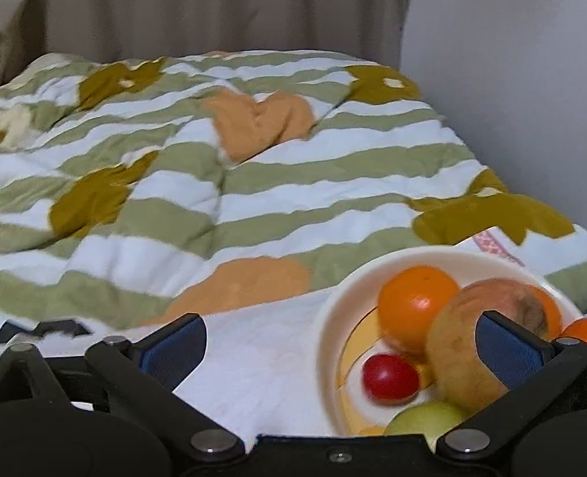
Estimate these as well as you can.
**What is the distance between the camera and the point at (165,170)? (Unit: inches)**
Roughly 25.3in from the viewpoint.

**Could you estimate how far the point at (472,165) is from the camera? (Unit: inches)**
Approximately 28.1in.

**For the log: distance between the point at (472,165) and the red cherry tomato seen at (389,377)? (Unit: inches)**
I get 23.2in.

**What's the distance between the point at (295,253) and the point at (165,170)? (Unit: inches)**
About 10.0in.

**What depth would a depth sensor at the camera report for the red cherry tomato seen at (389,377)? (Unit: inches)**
It's roughly 9.1in from the lens.

